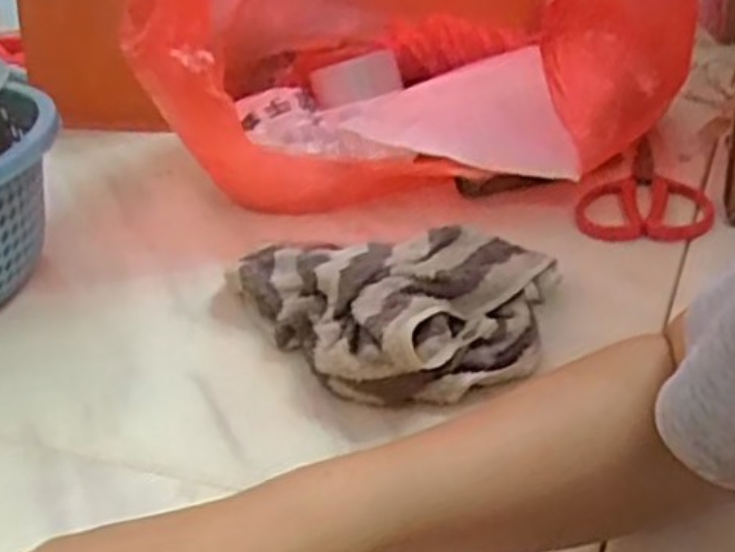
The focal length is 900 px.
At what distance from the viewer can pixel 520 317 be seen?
54.8 centimetres

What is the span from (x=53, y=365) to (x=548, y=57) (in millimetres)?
411

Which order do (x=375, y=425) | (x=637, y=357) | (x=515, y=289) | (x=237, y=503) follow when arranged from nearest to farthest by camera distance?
(x=237, y=503), (x=637, y=357), (x=375, y=425), (x=515, y=289)

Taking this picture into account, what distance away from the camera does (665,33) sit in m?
0.683

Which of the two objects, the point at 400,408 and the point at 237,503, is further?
the point at 400,408

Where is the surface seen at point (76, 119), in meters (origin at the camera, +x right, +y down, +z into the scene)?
(-0.377, -0.202, 1.191)

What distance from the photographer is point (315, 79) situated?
908 mm

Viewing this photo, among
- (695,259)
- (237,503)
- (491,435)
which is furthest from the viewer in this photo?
(695,259)

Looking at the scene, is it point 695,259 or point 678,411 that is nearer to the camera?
point 678,411

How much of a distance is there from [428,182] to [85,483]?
37.0cm

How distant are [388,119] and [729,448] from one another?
54.5 cm

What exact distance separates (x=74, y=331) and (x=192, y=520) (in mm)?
391

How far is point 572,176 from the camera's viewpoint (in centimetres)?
67.9

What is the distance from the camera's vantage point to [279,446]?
50.5cm

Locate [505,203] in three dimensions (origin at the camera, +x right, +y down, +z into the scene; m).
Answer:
(0.113, -0.059, 0.737)

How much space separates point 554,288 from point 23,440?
0.339 meters

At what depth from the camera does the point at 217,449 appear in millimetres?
507

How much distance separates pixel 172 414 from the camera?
21.48 inches

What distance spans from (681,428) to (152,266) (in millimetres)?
492

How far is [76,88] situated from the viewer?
1.131 m

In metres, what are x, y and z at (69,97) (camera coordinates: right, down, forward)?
(-0.372, -0.223, 1.153)

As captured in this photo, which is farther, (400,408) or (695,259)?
(695,259)

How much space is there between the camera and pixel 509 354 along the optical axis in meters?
0.531
